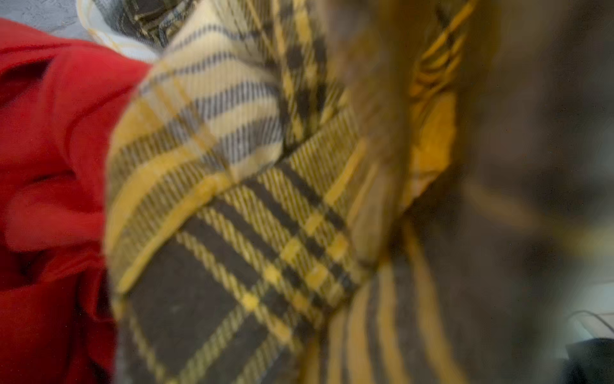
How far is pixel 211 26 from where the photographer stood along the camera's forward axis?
0.183 ft

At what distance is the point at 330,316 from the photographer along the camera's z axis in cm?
5.7
